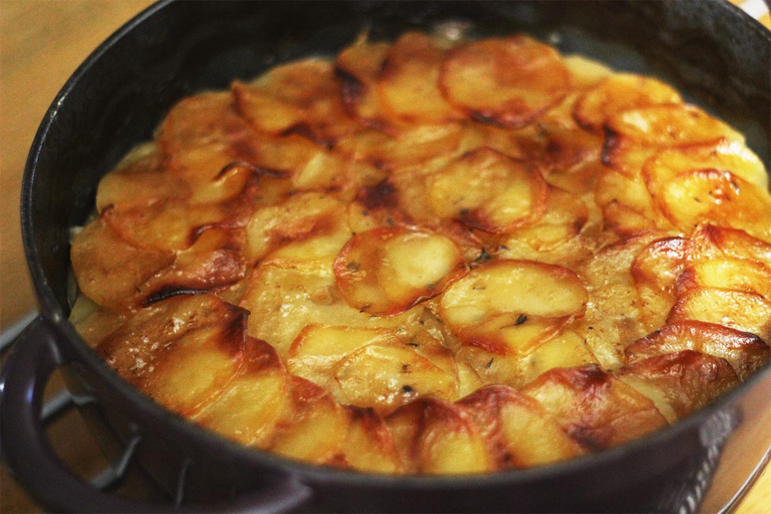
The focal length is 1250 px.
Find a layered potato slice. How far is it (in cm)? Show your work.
Location: (180, 350)
Edge pixels: (108, 362), (244, 337)
Apparent size = sqrt((244 - 108)^2 + (362 - 337)^2) = 138 px
Real size: about 4.7 cm
Depth = focal length * real size / apparent size = 1250 * 4.7 / 138 = 42.6 cm
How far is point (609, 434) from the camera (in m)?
0.39
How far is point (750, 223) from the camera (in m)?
0.47
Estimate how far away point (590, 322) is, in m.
0.44
